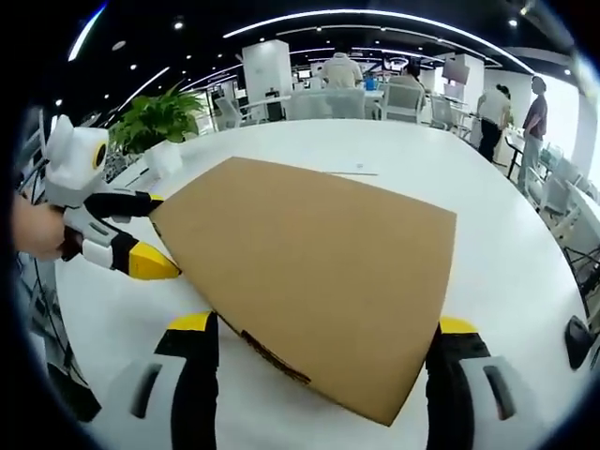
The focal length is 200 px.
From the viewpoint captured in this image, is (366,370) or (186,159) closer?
(366,370)

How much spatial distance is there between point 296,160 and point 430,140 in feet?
1.724

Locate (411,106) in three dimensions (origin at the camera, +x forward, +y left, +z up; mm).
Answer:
(1813, -1158, 1472)

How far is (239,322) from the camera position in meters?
0.088

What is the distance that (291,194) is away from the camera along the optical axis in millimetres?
165

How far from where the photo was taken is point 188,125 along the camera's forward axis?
0.519 metres

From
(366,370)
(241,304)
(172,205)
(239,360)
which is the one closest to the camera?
(366,370)

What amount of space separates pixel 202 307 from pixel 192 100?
0.668 meters

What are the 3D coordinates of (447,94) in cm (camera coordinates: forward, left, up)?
(215.6, -225.6, 228.9)

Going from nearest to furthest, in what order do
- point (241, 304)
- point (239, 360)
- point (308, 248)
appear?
1. point (241, 304)
2. point (308, 248)
3. point (239, 360)

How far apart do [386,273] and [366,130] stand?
0.712 meters

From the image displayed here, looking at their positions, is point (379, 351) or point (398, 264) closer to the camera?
point (379, 351)

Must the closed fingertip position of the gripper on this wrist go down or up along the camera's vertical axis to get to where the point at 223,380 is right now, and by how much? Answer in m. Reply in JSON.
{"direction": "down", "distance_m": 0.086}

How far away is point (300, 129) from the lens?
73.5 centimetres

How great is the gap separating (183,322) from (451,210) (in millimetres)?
377

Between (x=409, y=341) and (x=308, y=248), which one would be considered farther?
(x=308, y=248)

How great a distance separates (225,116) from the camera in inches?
87.18

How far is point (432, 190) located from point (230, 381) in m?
0.425

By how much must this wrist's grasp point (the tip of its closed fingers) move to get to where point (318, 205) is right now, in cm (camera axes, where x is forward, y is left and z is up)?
(2.2, 0.8, 7.3)

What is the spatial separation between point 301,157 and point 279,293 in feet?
1.464

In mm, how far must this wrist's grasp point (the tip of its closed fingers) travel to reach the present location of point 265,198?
105

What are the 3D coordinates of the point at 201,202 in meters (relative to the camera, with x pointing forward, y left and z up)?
(0.178, 0.116, 0.027)

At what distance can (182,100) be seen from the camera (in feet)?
1.453

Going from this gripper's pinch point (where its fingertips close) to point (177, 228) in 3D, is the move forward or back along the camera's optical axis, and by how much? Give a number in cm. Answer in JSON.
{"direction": "forward", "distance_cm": 2.6}

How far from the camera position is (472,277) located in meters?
0.182

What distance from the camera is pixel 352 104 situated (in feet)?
3.150

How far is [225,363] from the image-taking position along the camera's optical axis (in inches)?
5.64
